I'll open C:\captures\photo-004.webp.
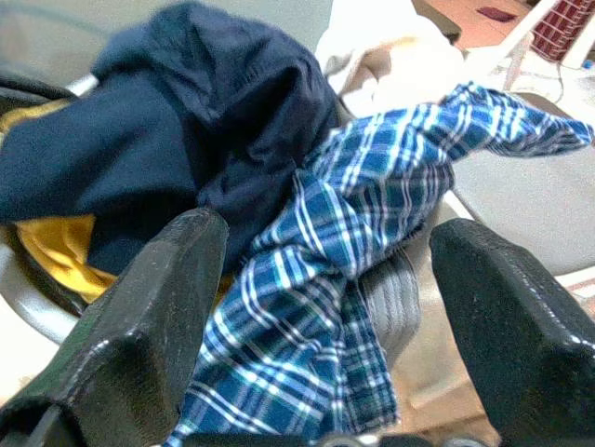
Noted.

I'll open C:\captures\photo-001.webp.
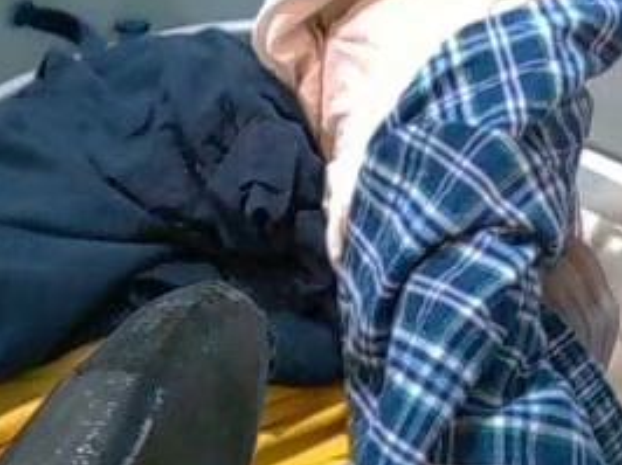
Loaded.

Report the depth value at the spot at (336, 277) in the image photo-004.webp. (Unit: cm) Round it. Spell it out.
Eighteen centimetres
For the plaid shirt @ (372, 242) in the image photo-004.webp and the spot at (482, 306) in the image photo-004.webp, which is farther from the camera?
The plaid shirt @ (372, 242) in the image photo-004.webp
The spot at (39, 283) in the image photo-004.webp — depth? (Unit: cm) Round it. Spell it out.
Twenty-two centimetres
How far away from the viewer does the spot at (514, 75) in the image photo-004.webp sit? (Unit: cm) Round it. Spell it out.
Seventy-four centimetres
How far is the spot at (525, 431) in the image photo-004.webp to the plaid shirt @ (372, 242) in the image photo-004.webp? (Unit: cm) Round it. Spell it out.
Twelve centimetres
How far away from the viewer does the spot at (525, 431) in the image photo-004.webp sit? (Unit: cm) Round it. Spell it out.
Six centimetres
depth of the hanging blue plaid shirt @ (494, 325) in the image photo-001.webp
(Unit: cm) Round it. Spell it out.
Twenty-four centimetres
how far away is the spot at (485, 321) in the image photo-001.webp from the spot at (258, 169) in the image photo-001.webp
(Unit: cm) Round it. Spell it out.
Fifteen centimetres
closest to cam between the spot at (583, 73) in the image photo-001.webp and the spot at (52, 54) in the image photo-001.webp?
The spot at (583, 73) in the image photo-001.webp
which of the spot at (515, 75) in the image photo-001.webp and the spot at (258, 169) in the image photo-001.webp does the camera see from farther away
The spot at (258, 169) in the image photo-001.webp
